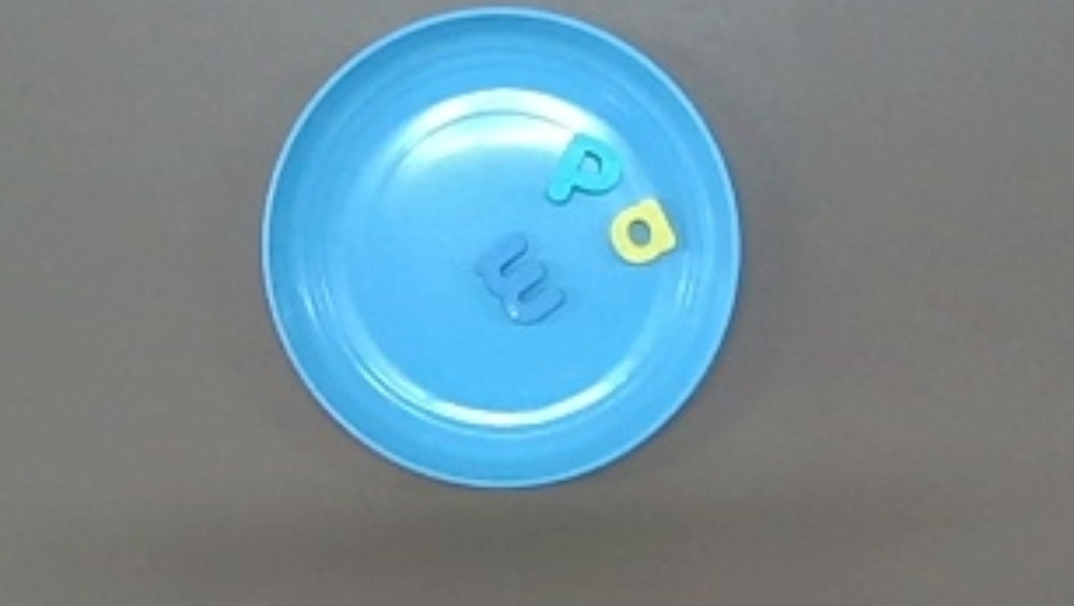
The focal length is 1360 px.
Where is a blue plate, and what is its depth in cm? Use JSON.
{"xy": [505, 222], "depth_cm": 57.7}
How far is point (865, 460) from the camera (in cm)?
60.1
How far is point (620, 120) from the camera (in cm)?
56.5
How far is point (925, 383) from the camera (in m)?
0.60
